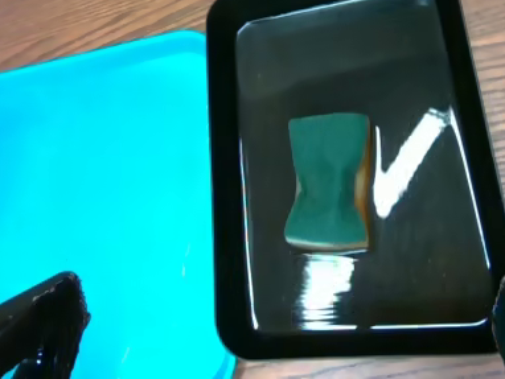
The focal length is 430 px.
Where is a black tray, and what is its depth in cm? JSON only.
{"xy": [339, 37], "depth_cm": 34.7}
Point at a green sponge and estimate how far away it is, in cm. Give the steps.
Location: (331, 136)
Endpoints: (326, 250), (329, 114)
Span in the image = sqrt((329 - 326)^2 + (250 - 114)^2) = 136 px
Real span: about 9.4 cm
Distance = focal length * real span / span in the image = 430 * 9.4 / 136 = 29.7 cm
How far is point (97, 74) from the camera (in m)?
0.411
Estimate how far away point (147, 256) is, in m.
0.348
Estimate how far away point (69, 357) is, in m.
0.090
